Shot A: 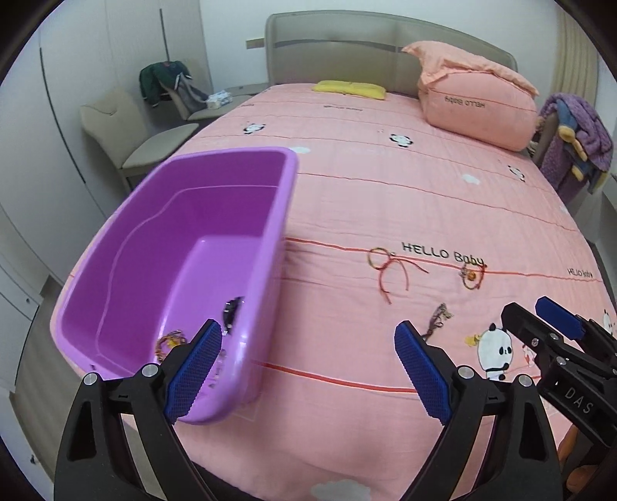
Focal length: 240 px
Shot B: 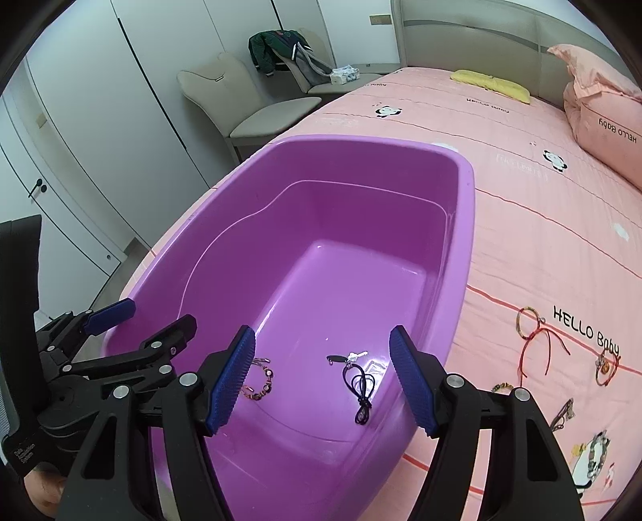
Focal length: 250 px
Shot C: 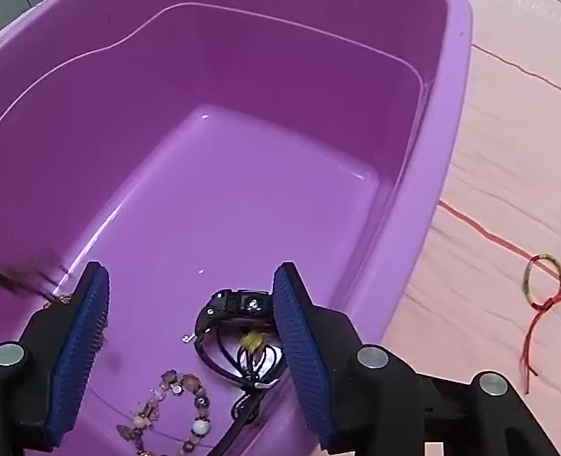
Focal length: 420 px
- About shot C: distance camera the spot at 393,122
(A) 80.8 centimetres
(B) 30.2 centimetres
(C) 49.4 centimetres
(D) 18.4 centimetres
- B
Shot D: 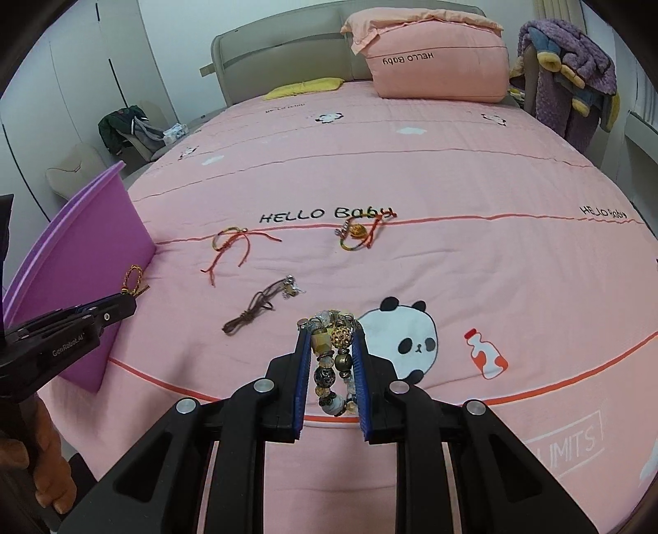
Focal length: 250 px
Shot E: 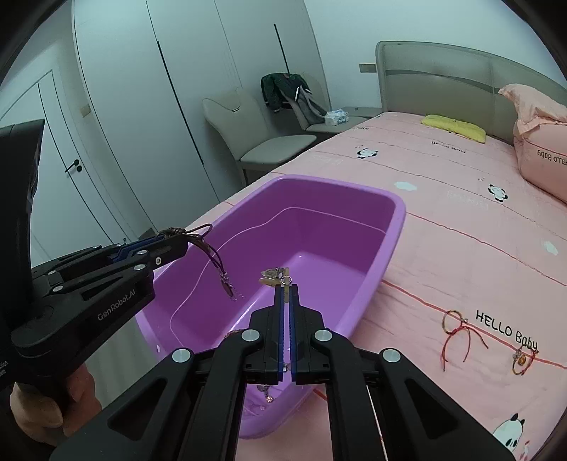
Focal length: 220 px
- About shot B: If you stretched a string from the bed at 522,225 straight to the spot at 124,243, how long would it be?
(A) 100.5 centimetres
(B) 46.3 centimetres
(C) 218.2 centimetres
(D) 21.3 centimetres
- C
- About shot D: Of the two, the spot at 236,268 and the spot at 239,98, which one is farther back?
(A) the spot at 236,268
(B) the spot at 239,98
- B
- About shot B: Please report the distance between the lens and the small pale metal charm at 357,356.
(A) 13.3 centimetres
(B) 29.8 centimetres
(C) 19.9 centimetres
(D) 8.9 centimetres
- B
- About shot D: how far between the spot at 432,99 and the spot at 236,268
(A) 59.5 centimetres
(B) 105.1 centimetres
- B
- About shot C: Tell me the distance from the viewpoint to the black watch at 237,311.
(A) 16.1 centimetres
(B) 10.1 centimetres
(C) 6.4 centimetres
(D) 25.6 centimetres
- D
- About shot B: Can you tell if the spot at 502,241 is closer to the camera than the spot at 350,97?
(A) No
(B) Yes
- B
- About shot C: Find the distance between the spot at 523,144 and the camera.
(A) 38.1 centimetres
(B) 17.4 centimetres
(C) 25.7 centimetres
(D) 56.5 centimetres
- A
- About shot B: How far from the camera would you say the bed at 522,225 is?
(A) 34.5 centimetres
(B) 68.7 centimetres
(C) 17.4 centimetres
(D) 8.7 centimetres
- A
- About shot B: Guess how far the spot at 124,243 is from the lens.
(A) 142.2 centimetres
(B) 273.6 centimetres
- A
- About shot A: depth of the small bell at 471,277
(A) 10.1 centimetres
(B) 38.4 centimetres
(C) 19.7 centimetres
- B
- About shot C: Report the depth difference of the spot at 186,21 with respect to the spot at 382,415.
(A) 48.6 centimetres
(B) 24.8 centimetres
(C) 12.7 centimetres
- B
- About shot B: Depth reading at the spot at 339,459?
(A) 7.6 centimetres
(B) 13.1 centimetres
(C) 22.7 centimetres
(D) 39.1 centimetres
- C
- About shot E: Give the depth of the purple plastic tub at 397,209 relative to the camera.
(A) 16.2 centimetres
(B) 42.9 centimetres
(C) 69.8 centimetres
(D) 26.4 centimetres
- D
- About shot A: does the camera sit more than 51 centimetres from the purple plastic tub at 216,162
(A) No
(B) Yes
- A
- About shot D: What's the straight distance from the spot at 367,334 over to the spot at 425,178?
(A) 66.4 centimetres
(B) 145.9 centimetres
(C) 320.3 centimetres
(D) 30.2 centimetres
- D
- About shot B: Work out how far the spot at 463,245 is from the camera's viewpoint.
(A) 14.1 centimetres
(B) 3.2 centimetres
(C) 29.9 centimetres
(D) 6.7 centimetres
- A
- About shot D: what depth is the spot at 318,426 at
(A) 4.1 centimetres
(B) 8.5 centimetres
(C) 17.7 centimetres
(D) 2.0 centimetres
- C
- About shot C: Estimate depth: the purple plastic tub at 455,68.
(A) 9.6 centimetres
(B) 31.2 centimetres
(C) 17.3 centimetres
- C
